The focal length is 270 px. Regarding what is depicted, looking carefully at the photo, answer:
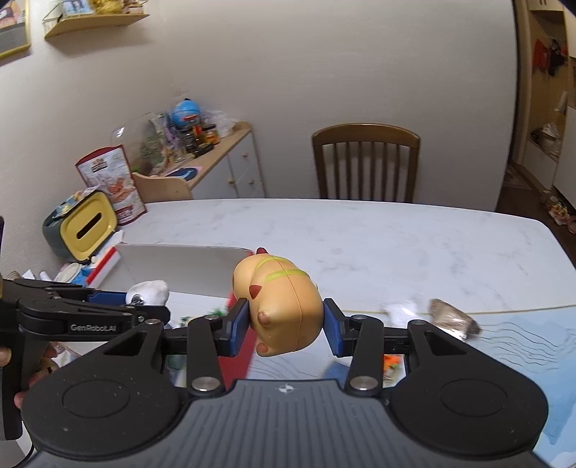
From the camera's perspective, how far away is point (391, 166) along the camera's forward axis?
3.493 feet

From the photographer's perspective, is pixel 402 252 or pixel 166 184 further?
pixel 166 184

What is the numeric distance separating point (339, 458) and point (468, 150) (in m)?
1.357

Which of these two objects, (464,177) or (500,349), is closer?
(500,349)

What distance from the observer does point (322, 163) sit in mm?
1088

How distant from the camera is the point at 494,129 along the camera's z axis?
0.885 metres

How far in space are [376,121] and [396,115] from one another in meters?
0.095

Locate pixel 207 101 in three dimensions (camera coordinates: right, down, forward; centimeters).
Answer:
(-37.4, -66.6, 112.7)

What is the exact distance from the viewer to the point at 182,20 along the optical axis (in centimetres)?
86.5

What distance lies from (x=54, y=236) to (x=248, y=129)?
0.924m

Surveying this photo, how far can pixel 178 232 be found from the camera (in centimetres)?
61.1

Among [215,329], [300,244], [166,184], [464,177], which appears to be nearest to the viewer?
[215,329]

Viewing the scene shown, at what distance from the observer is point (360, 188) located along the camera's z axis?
1.153 m

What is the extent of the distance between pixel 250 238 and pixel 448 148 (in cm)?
103.3

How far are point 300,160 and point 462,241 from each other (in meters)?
0.922

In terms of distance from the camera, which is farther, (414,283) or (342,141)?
(342,141)

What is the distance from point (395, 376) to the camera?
288 mm

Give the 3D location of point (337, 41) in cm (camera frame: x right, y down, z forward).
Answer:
(20.7, -80.5, 85.5)

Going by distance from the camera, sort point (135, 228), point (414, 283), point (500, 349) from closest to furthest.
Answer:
point (500, 349) < point (414, 283) < point (135, 228)

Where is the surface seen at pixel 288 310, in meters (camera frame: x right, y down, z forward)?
(0.001, 0.032, 0.120)

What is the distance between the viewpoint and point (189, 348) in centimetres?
7.3

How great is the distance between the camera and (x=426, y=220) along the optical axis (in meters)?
0.512

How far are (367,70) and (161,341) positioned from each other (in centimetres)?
116.9
